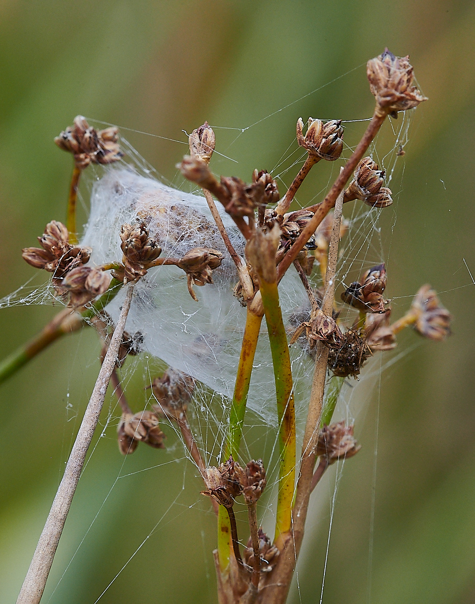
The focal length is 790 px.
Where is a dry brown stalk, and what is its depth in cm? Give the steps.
Pixel: (334, 189)
Endpoints: (279, 279), (385, 111)
Apparent span = √((385 − 279)² + (279 − 111)²) = 199 px
Real span ≈ 2.1 cm
Depth = focal length × real span / apparent span = 790 × 2.1 / 199 = 8.3 cm
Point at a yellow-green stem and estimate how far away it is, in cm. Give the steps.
Pixel: (281, 404)
Endpoints: (274, 282), (289, 529)
Apparent span = √((289 − 274)² + (529 − 282)²) = 247 px
Real span ≈ 2.8 cm
Depth = focal length × real span / apparent span = 790 × 2.8 / 247 = 9.0 cm
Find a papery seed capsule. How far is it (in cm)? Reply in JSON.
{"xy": [393, 82], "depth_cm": 8.2}
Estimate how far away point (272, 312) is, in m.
0.08
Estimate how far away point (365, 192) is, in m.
0.10
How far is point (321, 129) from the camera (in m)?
0.10
